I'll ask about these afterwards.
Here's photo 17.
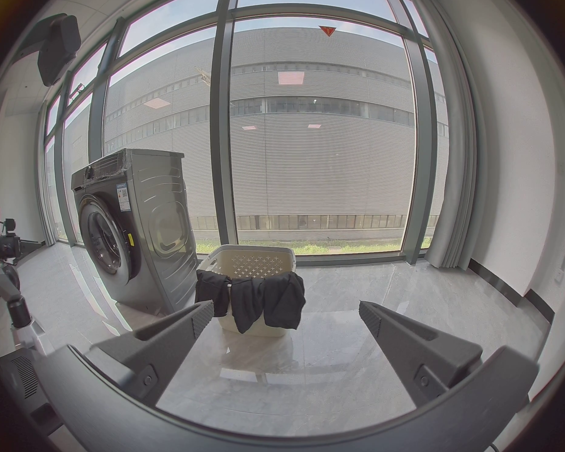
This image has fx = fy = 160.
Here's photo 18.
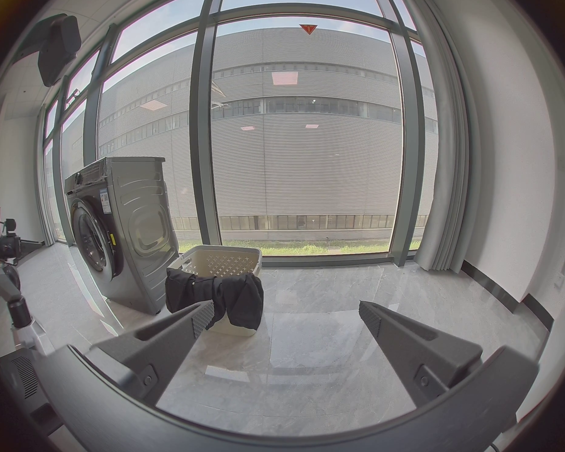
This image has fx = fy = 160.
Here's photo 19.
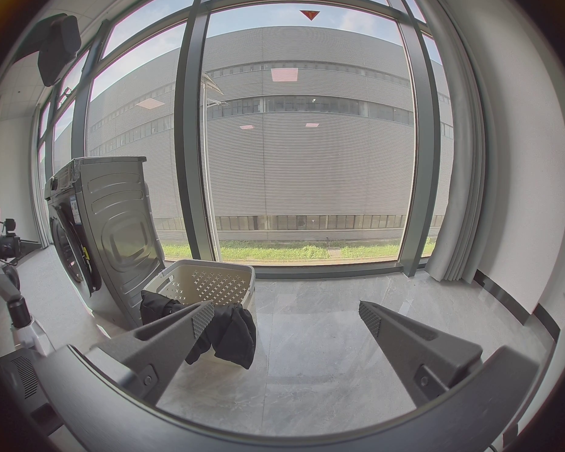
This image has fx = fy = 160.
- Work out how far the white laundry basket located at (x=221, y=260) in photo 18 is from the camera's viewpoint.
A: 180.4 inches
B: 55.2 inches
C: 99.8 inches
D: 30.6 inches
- D: 30.6 inches
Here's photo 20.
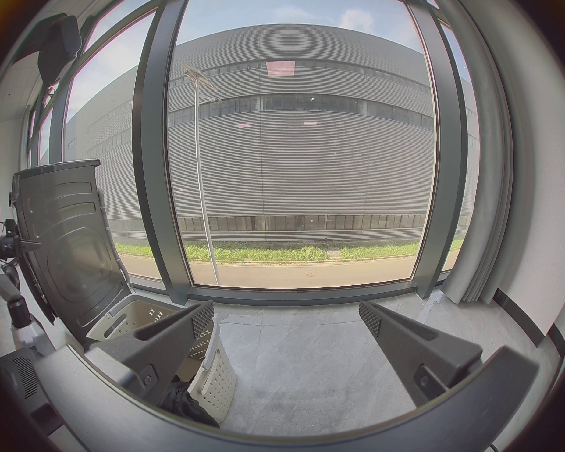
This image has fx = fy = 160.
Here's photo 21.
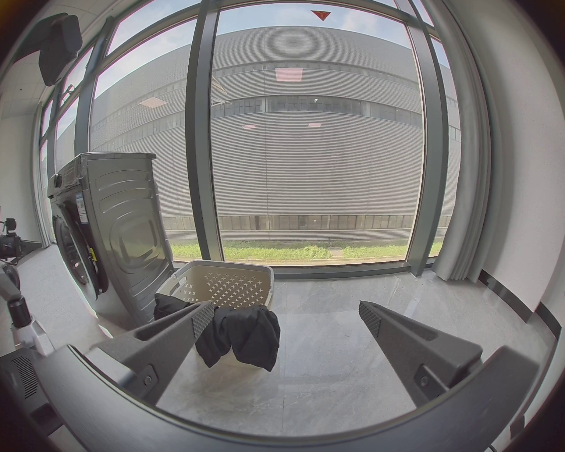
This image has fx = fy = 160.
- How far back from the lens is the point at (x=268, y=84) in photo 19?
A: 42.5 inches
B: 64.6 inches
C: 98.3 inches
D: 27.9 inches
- D: 27.9 inches
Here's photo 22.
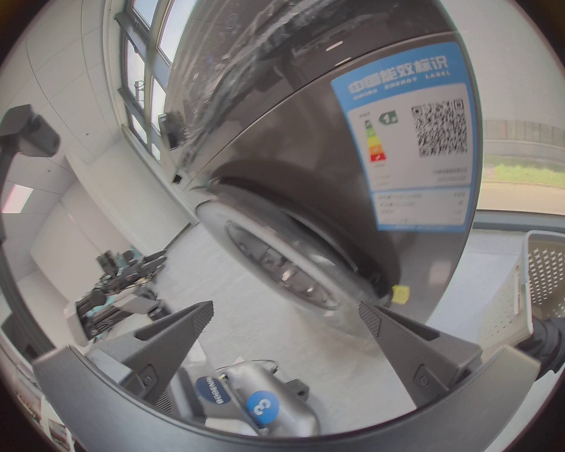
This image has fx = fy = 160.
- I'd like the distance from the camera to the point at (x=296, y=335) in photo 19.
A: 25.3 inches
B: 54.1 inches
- A: 25.3 inches
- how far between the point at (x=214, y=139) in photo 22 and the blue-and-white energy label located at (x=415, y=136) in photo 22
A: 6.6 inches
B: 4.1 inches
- A: 6.6 inches
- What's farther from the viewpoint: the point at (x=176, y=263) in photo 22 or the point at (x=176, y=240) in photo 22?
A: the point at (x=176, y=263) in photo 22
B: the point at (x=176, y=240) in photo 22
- B: the point at (x=176, y=240) in photo 22
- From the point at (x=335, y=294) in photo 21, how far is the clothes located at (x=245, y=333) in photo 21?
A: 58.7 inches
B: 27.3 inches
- B: 27.3 inches
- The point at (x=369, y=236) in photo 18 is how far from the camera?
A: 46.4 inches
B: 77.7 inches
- A: 46.4 inches
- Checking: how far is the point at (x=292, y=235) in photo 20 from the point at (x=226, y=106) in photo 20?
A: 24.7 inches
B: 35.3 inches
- A: 24.7 inches
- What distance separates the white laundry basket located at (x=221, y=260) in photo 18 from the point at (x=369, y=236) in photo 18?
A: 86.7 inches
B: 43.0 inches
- B: 43.0 inches
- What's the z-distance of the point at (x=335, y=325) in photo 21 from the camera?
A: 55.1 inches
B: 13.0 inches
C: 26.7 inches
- C: 26.7 inches
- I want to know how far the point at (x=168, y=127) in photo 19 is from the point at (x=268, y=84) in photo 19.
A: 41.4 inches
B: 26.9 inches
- B: 26.9 inches
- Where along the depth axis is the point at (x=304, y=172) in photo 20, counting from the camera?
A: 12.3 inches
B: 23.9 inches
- B: 23.9 inches
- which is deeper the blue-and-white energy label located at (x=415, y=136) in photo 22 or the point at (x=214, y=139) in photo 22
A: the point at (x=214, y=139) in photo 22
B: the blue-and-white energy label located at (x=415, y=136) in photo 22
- A: the point at (x=214, y=139) in photo 22
